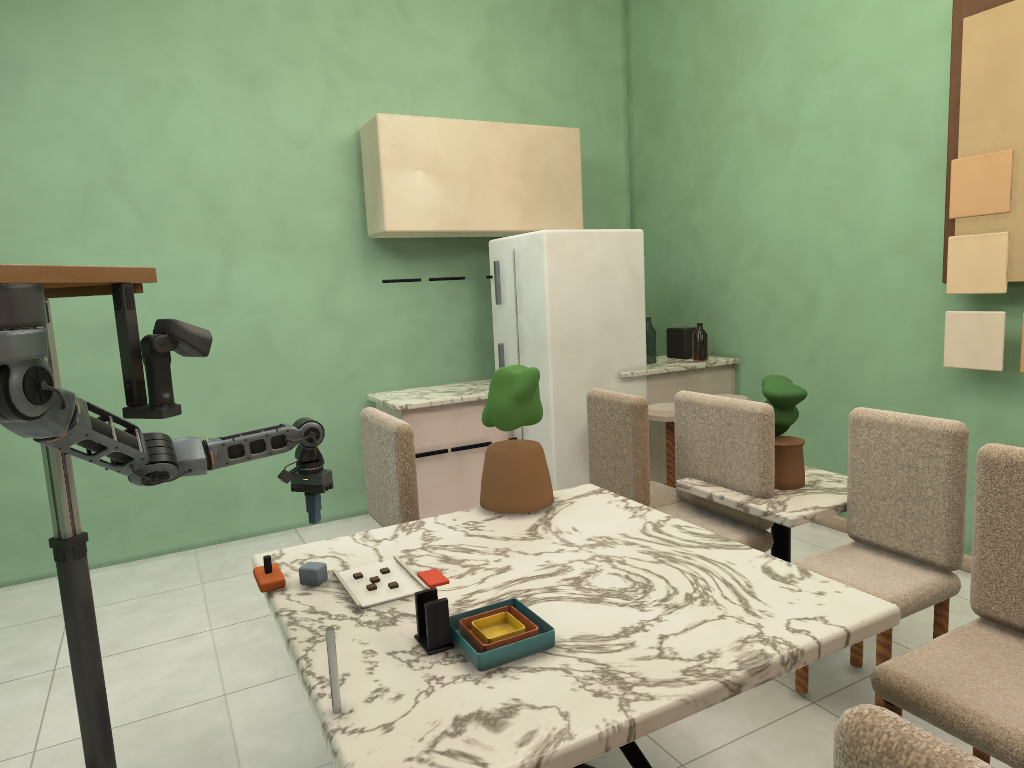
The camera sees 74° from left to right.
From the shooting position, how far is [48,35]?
11.804ft

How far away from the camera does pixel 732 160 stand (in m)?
4.492

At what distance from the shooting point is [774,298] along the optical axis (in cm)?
431.5

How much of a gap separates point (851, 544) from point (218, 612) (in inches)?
111.32

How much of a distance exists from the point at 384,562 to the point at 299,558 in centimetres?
27.6

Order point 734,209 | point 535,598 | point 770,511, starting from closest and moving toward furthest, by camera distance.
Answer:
1. point 535,598
2. point 770,511
3. point 734,209

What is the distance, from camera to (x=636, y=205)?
5.396 meters

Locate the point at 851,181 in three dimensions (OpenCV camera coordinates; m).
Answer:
(1.871, -1.116, 3.769)

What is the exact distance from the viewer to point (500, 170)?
175.29 inches

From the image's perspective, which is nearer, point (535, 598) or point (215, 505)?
point (535, 598)

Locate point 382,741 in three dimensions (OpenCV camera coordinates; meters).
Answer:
(-0.218, 0.601, 1.149)

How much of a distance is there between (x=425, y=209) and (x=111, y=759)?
3.316m

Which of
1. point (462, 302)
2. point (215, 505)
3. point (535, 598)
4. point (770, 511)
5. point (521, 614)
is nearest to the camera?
point (521, 614)

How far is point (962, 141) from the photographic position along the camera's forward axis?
3.129 m

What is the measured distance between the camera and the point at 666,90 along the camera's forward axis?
195.32 inches

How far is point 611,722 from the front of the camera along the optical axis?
1.170 m

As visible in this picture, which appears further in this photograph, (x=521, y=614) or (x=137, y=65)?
(x=137, y=65)

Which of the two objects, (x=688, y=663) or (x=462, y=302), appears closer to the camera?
(x=688, y=663)

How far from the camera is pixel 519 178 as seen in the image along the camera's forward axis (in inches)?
178.06

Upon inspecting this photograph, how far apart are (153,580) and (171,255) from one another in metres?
1.834

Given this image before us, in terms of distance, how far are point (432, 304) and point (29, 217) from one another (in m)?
2.328

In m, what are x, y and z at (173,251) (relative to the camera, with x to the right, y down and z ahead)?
(-1.966, -0.770, 3.973)

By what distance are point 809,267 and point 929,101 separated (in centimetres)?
103.0
